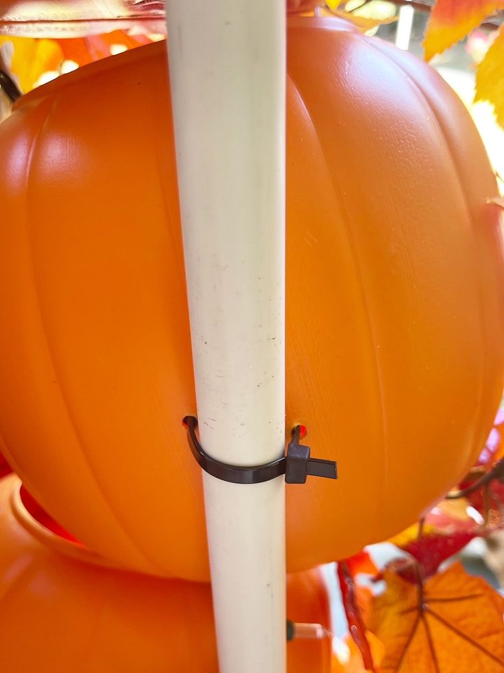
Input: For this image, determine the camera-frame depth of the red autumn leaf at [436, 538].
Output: 13.5 inches
